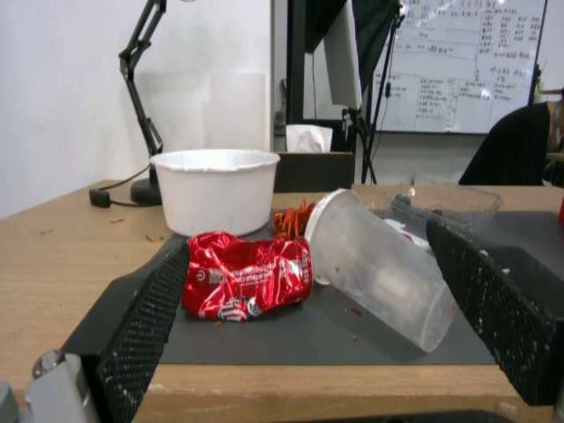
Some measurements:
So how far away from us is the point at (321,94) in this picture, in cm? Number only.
261.0
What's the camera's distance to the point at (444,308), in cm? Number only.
23.7
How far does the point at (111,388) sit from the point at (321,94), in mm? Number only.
2713
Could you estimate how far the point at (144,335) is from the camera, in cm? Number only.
8.2
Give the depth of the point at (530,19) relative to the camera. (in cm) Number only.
235.6
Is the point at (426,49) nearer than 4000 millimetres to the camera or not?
Yes.
